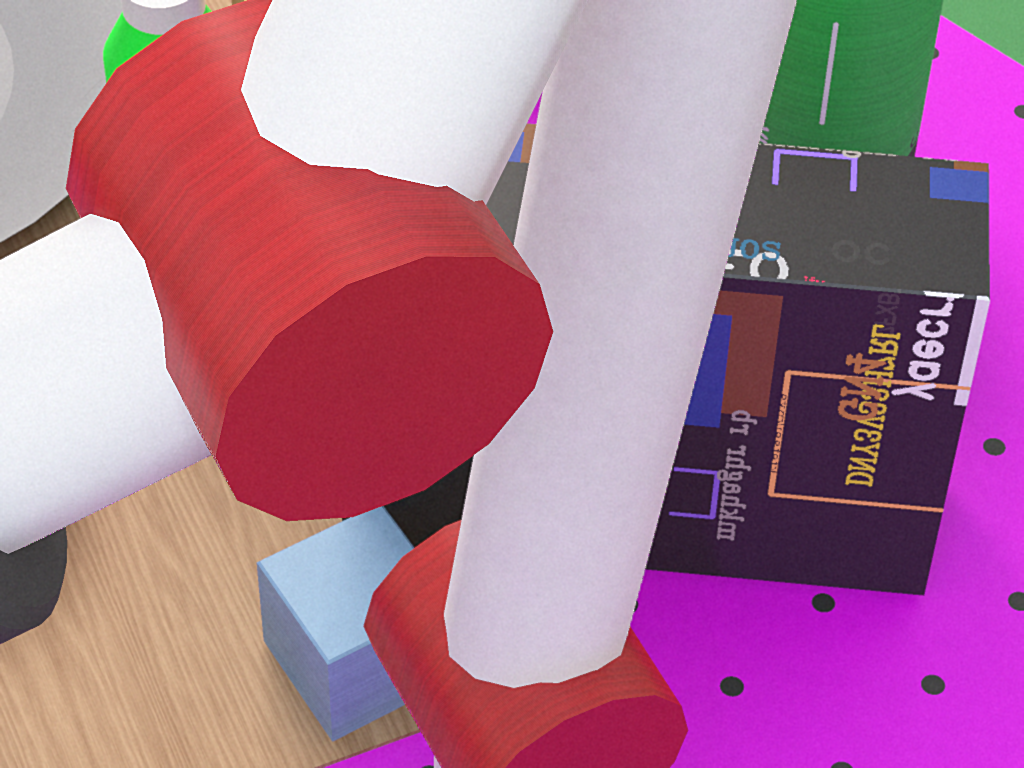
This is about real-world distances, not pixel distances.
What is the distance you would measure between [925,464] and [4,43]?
438 millimetres

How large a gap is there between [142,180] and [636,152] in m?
0.135

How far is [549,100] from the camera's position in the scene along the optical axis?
58.7 cm

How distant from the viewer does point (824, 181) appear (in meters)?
0.896

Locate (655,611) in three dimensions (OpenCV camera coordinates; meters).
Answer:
(0.050, 0.079, 0.984)

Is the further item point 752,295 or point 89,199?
point 752,295

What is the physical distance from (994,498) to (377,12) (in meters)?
0.607

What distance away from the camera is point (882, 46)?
1007 mm

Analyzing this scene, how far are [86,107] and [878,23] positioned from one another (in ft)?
1.043

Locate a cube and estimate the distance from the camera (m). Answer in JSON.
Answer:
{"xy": [330, 618], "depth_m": 0.919}

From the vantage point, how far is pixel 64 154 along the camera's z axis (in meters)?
1.094

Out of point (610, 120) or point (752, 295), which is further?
point (752, 295)

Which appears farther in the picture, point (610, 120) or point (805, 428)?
point (805, 428)

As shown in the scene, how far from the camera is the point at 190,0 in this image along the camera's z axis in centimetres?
100.5

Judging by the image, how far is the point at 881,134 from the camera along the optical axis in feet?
3.427

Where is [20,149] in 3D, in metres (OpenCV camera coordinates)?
(-0.191, -0.091, 1.104)

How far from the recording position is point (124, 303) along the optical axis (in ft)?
1.536

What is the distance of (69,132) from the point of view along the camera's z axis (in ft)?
3.621
